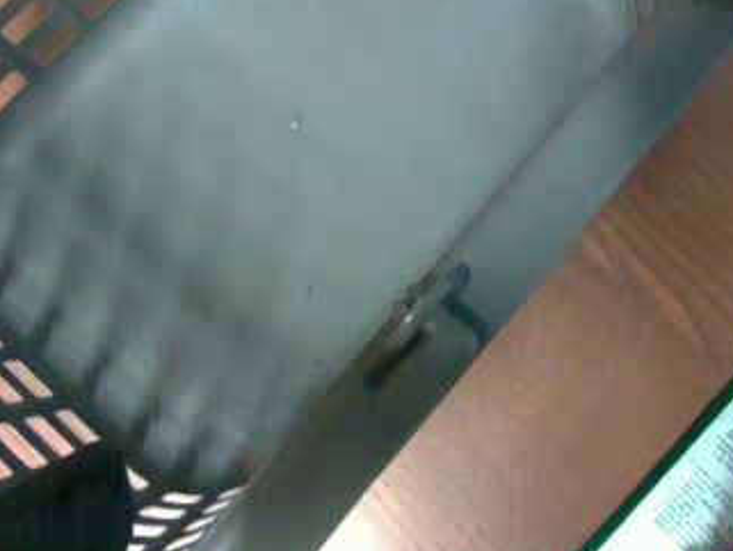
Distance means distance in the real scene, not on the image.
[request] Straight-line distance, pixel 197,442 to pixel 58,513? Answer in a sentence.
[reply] The direct distance between pixel 197,442 and pixel 58,513 works out to 0.323 meters.
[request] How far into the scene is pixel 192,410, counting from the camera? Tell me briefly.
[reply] Looking through the camera, pixel 192,410 is about 0.401 meters away.
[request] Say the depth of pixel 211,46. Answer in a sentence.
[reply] From the viewpoint of this photo, pixel 211,46 is 0.426 meters away.
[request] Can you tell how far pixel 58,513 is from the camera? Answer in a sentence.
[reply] As far as I can tell, pixel 58,513 is 0.086 meters from the camera.
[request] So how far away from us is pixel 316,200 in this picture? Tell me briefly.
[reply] The camera is separated from pixel 316,200 by 0.409 meters.
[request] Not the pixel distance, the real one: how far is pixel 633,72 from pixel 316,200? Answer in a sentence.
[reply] A straight line from pixel 633,72 to pixel 316,200 would be 0.243 meters long.
